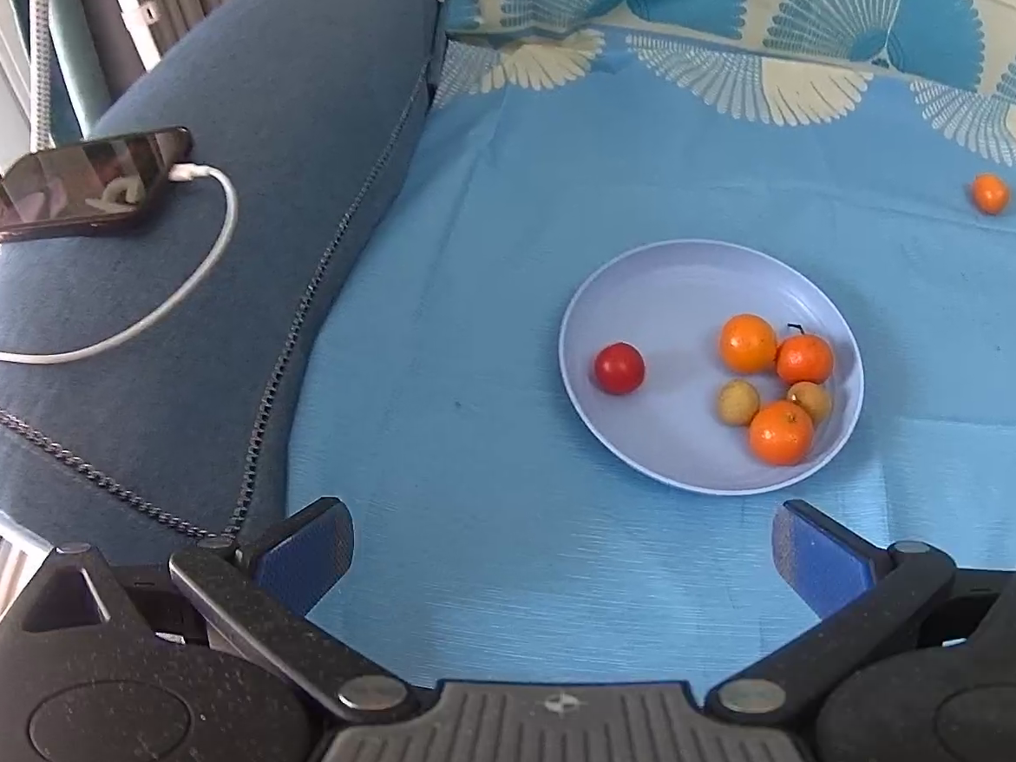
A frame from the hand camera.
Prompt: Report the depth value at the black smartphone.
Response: about 27.8cm

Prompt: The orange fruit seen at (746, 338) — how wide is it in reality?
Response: about 3.7cm

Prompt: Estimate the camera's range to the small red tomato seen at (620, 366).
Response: about 38.7cm

